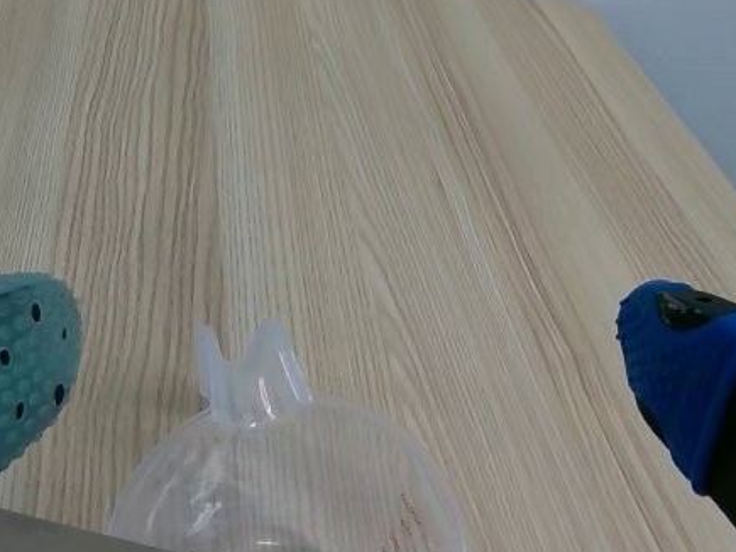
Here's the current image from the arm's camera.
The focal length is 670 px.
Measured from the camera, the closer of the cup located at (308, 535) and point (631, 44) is the cup located at (308, 535).
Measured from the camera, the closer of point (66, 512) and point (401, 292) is point (66, 512).
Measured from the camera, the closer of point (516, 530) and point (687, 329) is point (687, 329).
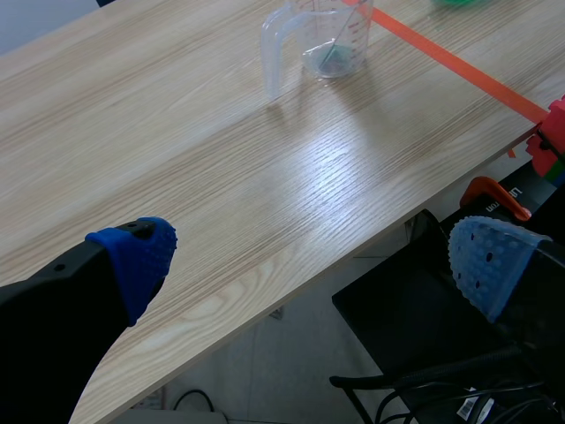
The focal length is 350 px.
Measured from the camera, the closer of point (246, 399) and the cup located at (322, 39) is the cup located at (322, 39).
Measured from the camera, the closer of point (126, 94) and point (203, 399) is point (126, 94).
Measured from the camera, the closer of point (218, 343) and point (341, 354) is point (218, 343).
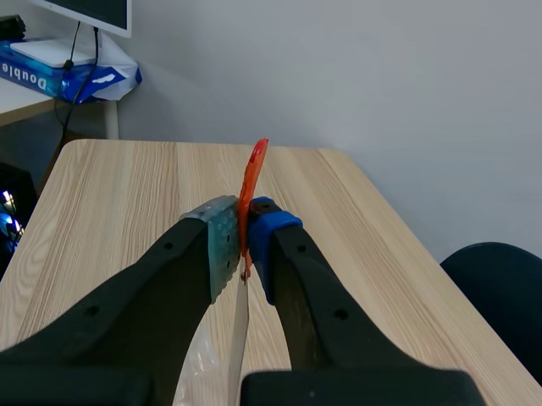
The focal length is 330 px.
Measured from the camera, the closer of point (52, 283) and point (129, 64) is point (52, 283).
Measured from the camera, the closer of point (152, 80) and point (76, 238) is point (76, 238).
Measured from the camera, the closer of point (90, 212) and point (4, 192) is point (90, 212).
